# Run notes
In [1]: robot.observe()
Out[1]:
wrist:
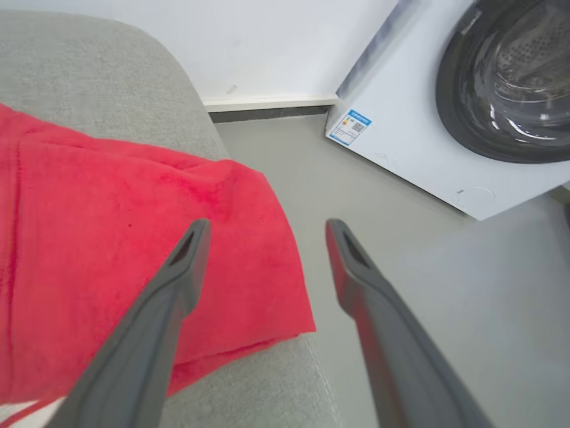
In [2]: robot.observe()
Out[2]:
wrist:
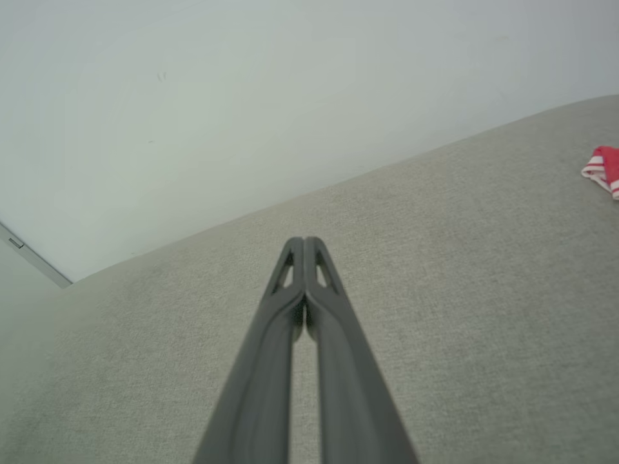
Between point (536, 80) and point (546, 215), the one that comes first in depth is point (546, 215).
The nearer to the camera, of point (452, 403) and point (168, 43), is point (452, 403).
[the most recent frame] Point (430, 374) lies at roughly 20.8 cm from the camera.
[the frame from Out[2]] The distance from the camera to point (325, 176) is 65.8 cm.
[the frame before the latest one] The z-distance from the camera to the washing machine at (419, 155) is 85.5 cm.
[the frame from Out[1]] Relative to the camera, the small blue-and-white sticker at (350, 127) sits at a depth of 86.8 cm.
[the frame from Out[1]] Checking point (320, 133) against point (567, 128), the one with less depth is point (567, 128).
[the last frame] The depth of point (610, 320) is 19.0 cm.
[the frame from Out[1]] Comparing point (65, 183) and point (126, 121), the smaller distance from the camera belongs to point (65, 183).
